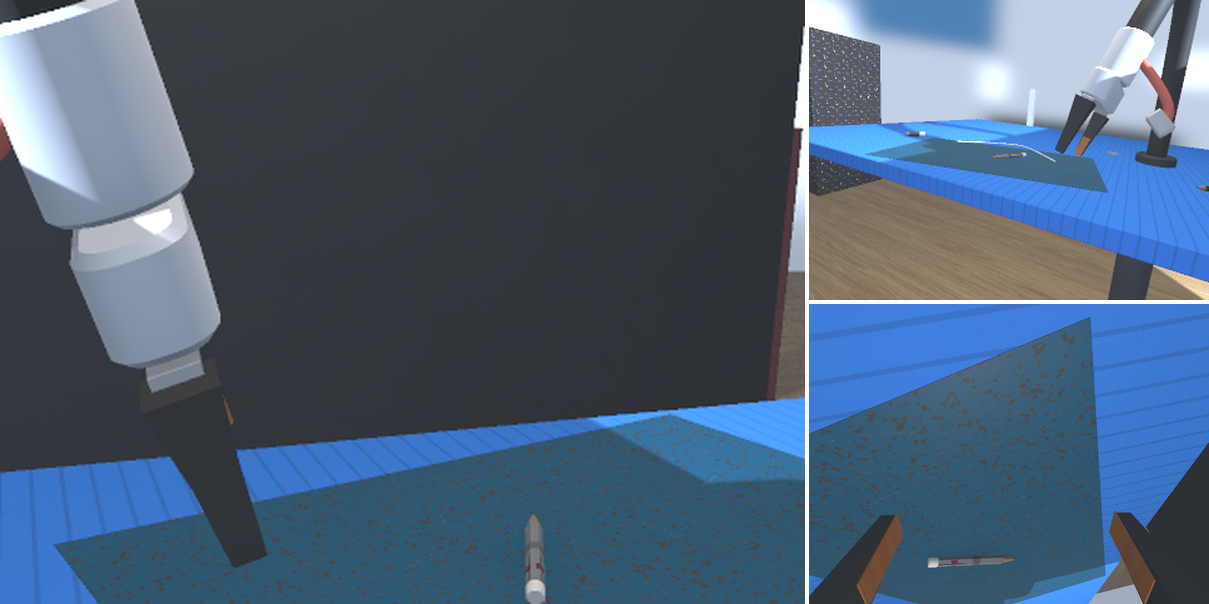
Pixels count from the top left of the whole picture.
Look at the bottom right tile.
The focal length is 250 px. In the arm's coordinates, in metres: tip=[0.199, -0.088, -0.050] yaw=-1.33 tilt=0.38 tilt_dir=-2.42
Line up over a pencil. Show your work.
Pencil: pixel (967, 561)
Spot straight below the gripper: (994, 463)
Gap right in the image ≈ -0.033 m
Gap up in the image ≈ -0.131 m
Image right, in the arm's axes = (cos(yaw), sin(yaw)) = (cos(-1.33), sin(-1.33)) = (0.238, -0.971)
Image up, in the arm's axes = (-sin(yaw), cos(yaw)) = (0.971, 0.238)
Move = gap right · image right + gap up · image up = -0.033 · (0.238, -0.971) + (-0.131) · (0.971, 0.238) = (-0.135, 0.001) m
New position = tip + move = (0.199, -0.088) + (-0.135, 0.001) = (0.064, -0.087) m
Length of the move = √((-0.135)² + 0.001²) = 0.135 m
Lined up already (within 0.02 m)? 0.135 ≥ 0.02, so no
